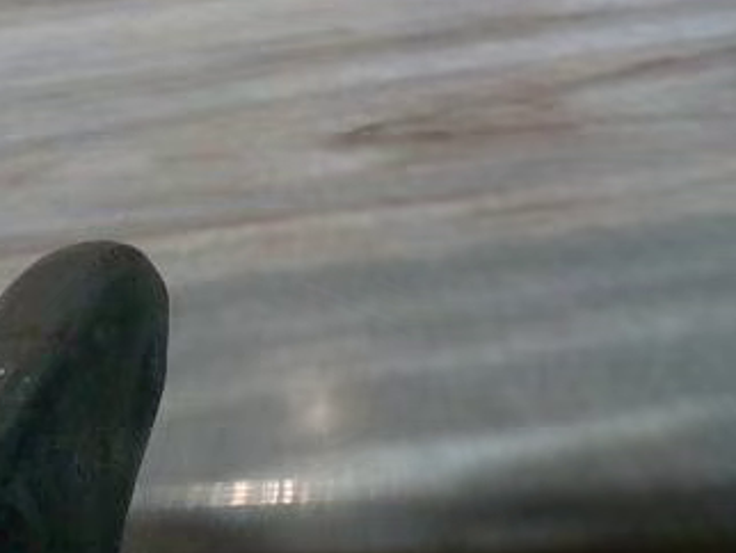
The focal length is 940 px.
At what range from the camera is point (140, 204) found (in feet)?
0.755

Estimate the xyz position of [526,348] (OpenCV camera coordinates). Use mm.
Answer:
(29, 13, 171)

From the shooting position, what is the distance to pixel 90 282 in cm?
8.8

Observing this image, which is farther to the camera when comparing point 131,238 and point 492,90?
point 492,90

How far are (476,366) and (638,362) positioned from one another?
29 millimetres

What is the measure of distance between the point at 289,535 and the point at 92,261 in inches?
2.87

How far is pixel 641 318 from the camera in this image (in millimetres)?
175

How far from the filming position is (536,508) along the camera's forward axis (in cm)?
14.7

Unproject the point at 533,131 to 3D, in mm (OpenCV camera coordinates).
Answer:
(43, -38, 238)

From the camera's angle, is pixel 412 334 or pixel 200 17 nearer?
pixel 412 334

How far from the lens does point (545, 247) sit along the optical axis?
0.196 meters

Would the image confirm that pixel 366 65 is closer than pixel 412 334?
No

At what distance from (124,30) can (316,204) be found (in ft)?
0.486

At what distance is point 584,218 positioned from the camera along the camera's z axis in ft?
0.666

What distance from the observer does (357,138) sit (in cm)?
24.5

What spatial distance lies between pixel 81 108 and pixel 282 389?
148 mm

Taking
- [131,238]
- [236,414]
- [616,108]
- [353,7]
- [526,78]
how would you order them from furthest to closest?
[353,7] → [526,78] → [616,108] → [131,238] → [236,414]

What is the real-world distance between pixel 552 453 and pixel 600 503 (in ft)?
0.036

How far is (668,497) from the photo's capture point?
0.145 meters

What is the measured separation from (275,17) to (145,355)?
24.9 cm

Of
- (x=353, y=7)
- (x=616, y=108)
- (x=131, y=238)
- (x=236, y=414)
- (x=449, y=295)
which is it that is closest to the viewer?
(x=236, y=414)

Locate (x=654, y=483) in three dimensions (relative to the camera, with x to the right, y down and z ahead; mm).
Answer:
(45, 32, 145)

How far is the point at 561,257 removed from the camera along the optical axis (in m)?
0.193
